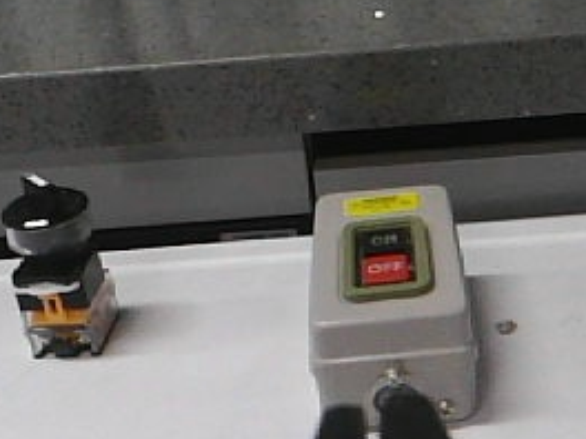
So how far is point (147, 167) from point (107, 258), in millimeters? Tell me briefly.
A string stretched from point (147, 167) to point (107, 258) would measure 49 mm.
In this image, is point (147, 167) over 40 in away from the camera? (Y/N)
N
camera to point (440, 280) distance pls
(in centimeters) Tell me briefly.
Seen from the camera, point (440, 280) lies at a depth of 39.3 cm.
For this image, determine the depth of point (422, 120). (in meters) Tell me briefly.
Seen from the camera, point (422, 120) lies at a depth of 0.496 m.
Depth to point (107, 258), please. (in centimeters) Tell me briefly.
The camera sees point (107, 258) at a depth of 54.2 cm.
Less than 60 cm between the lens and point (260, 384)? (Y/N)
Y
